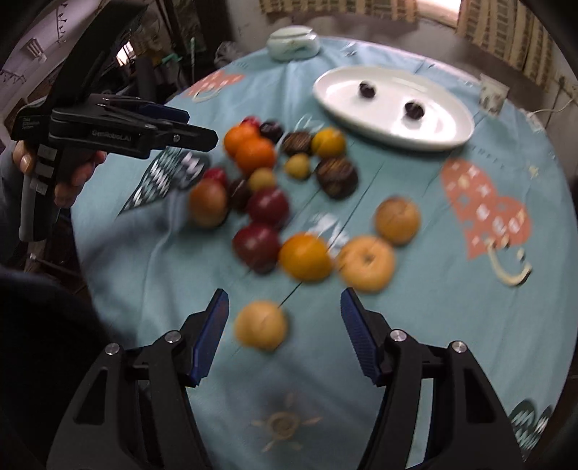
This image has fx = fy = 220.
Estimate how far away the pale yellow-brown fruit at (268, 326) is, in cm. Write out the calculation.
Actual size: about 3.7 cm
Opposite edges: (235, 318), (288, 331)
Apparent size = sqrt((288 - 235)^2 + (331 - 318)^2) = 55 px
Depth = focal length * actual size / apparent size = 220 * 3.7 / 55 = 14.8 cm
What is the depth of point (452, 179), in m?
0.199
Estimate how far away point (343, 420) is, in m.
0.119
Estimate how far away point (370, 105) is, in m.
0.278
